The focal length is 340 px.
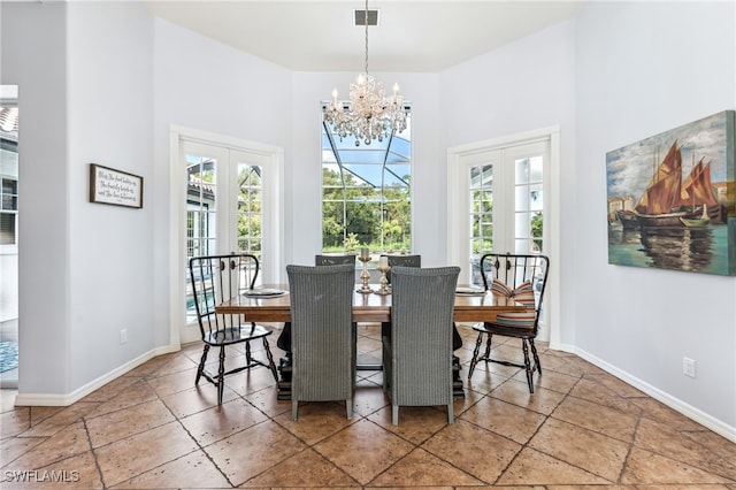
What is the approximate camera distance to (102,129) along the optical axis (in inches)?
107

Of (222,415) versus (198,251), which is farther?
(198,251)

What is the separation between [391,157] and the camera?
484 cm

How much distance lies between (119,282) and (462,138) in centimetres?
401

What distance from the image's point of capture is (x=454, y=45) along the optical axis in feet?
12.7

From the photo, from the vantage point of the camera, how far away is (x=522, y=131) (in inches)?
148

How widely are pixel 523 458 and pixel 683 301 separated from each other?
1564 millimetres

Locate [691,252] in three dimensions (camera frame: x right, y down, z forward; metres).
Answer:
(2.07, 0.05, 2.15)

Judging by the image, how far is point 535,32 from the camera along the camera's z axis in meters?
3.66

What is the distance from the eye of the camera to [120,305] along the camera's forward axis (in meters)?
2.92

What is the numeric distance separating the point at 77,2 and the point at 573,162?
4.45 metres

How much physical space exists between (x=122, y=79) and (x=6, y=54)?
0.71m

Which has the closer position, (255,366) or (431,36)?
(255,366)

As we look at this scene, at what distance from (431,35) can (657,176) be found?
8.51ft

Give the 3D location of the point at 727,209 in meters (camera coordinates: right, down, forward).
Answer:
(2.08, -0.20, 1.95)

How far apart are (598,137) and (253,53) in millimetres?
3873

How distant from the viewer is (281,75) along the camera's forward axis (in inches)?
172

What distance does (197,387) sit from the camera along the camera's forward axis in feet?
8.66

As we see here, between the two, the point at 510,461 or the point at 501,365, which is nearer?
the point at 510,461

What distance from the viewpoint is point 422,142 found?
4.55 meters

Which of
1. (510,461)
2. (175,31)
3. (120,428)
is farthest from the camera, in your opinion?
(175,31)

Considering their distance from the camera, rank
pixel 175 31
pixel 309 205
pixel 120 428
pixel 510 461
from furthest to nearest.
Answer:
pixel 309 205 → pixel 175 31 → pixel 120 428 → pixel 510 461

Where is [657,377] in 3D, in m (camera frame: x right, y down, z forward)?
(2.12, 0.97, 2.46)
